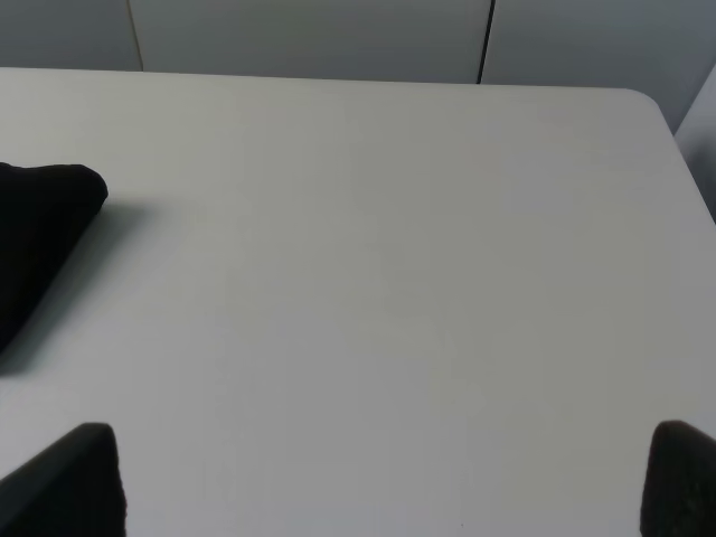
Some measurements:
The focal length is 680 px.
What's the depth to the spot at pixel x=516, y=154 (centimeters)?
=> It's roughly 60 centimeters from the lens.
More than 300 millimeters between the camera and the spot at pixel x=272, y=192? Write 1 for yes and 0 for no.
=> 1
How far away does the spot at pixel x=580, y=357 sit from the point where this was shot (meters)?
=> Its depth is about 0.45 meters.
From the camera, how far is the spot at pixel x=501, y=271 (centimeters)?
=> Roughly 50 centimeters from the viewpoint.
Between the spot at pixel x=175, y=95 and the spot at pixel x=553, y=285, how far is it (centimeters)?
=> My estimate is 39 centimeters.
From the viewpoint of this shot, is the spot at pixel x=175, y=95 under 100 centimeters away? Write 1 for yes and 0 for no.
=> 1
